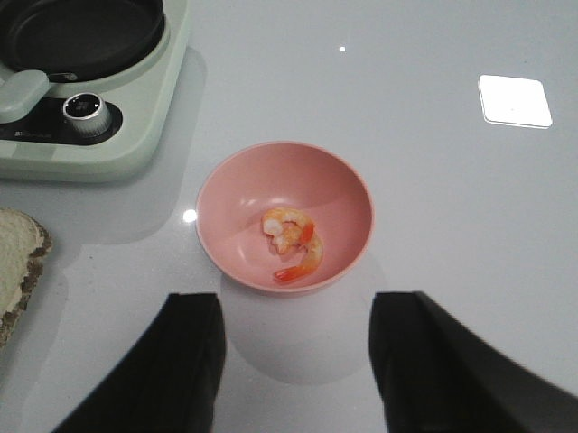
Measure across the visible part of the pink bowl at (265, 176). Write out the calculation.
Real size ≈ 13.1 cm
Edges: (198, 218), (373, 218)
Apparent size = 373 - 198 = 175 px
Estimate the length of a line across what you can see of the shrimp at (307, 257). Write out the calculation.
Real size ≈ 4.3 cm
Edges: (284, 281), (322, 243)
Apparent size = √((322 - 284)² + (281 - 243)²) = 54 px
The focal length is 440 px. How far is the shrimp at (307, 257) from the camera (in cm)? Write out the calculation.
Distance = focal length × real size / apparent size = 440 × 4.3 / 54 = 35.0 cm
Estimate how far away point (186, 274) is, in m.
0.367
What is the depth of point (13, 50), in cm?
42.5
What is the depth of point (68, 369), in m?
0.324
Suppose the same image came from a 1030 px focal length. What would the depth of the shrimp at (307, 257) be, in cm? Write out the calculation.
Distance = focal length × real size / apparent size = 1030 × 4.3 / 54 = 82.0 cm
